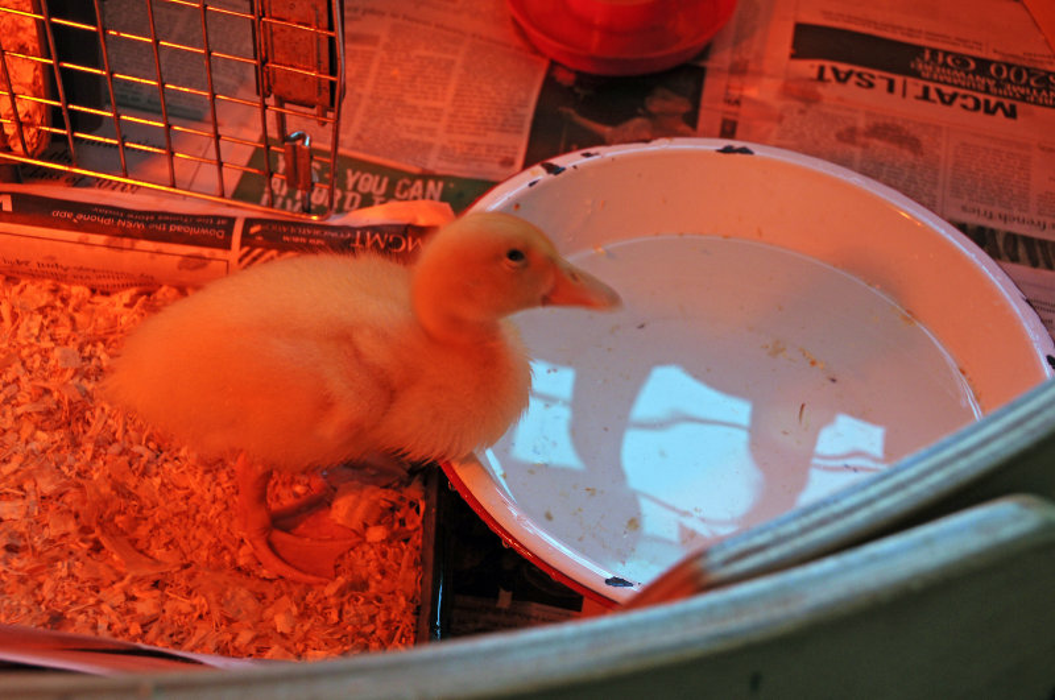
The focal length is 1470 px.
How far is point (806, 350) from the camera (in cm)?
58.9
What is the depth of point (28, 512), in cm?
53.0
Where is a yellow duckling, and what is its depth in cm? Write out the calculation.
Position in the image: (350, 359)
Edge pixels: (116, 402), (607, 288)
Apparent size = √((607 - 116)² + (402 - 288)²) = 504 px
True size ≈ 16.5 cm
Distance = focal length · true size / apparent size = 1470 · 16.5 / 504 = 48.1 cm
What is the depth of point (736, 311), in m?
0.602
